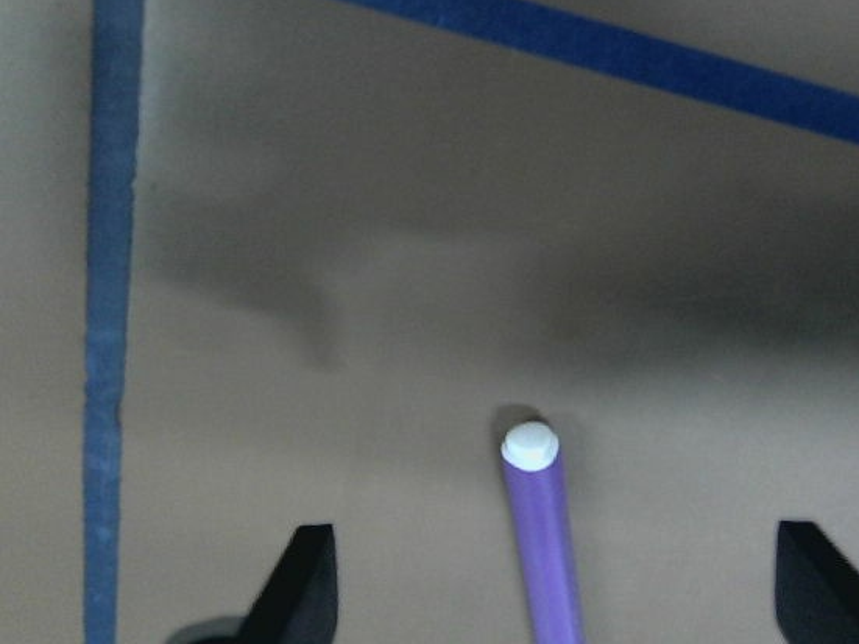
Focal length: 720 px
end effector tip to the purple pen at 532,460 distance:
0.029 m.
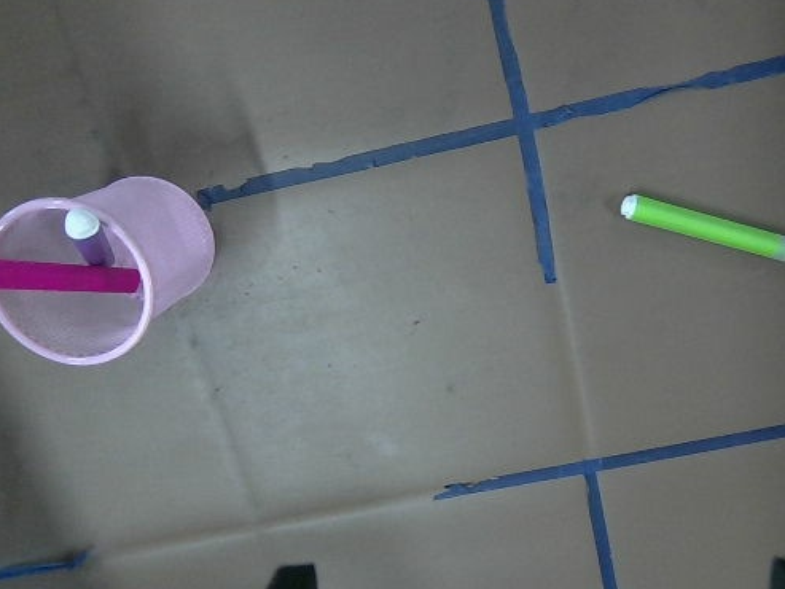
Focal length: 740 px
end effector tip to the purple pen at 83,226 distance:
0.325 m.
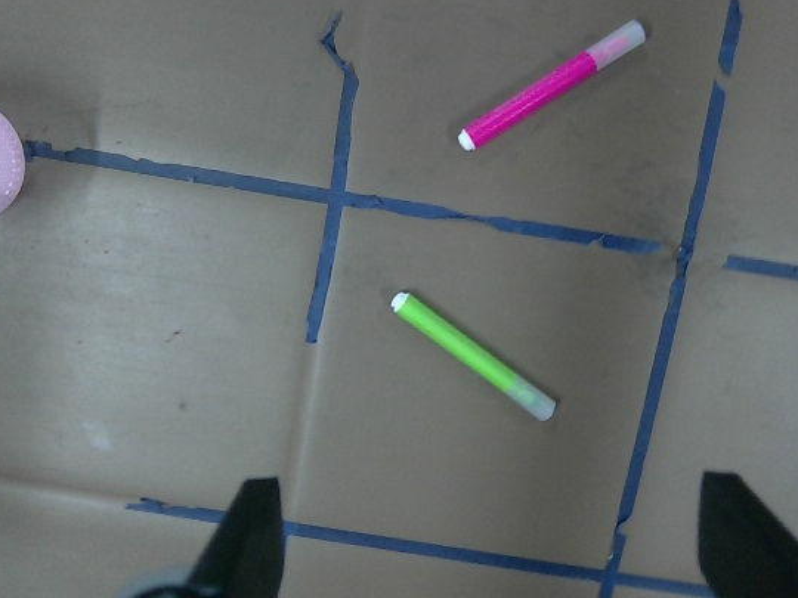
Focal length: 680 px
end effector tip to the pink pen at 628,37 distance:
0.348 m.
